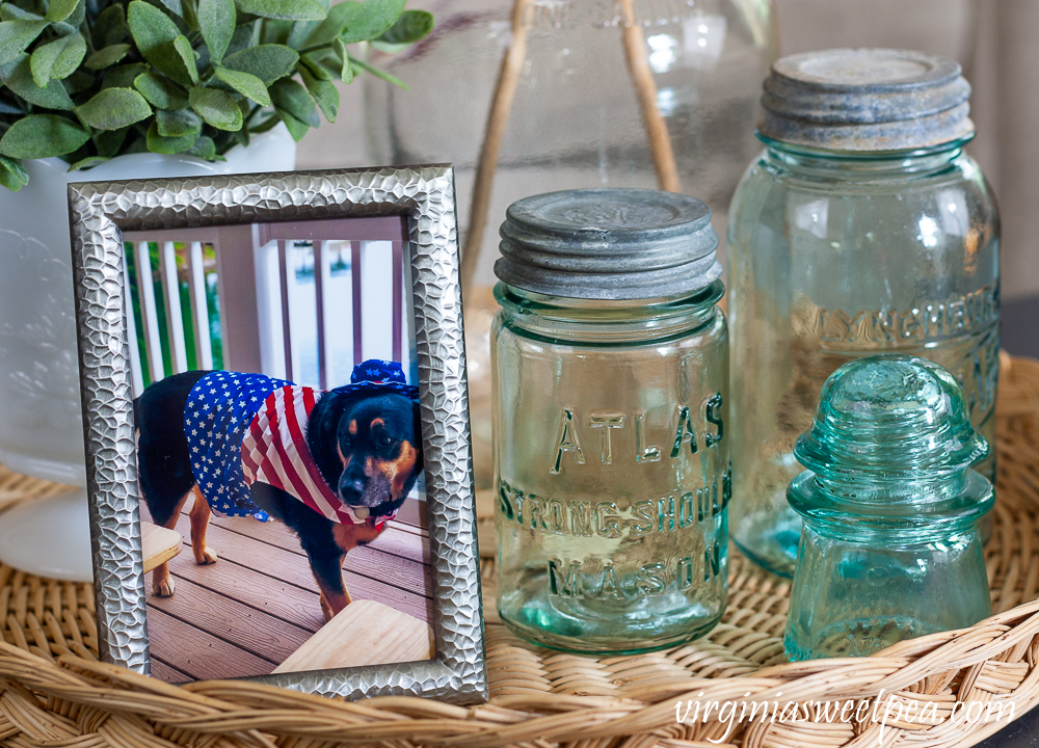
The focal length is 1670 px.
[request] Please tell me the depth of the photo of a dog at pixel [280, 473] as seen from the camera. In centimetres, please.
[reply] 53.2 cm
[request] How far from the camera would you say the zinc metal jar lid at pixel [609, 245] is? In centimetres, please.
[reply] 52.5 cm
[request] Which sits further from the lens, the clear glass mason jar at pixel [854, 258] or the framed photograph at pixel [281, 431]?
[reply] the clear glass mason jar
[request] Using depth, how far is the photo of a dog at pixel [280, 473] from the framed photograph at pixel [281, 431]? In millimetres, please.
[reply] 13 mm
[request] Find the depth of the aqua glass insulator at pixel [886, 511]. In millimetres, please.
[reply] 545 mm
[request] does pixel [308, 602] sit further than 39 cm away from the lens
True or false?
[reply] true
